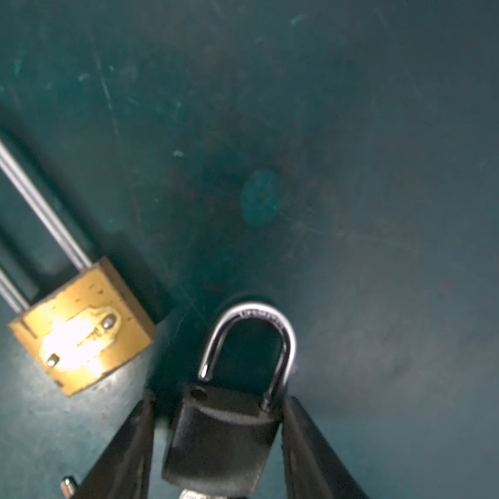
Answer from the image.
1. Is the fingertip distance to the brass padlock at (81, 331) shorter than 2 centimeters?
No.
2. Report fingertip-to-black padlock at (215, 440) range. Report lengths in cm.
Around 0.7 centimeters.
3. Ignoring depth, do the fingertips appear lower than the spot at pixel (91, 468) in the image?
No.
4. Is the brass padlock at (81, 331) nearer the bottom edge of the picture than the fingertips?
No.
